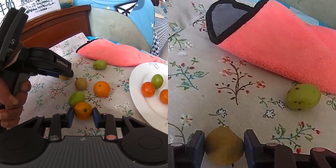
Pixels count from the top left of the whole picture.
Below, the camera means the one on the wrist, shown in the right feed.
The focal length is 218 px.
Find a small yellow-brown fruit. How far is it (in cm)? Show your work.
Pixel: (223, 149)
Edges: (224, 126), (224, 166)
Apparent size = 166 − 126 = 40 px
Real size ≈ 2.8 cm
Depth = focal length × real size ÷ apparent size = 218 × 2.8 ÷ 40 = 15.3 cm
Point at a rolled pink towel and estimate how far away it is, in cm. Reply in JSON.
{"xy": [301, 54], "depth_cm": 23.2}
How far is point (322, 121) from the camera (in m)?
0.209
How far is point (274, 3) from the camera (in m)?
0.266
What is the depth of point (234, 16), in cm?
25.4
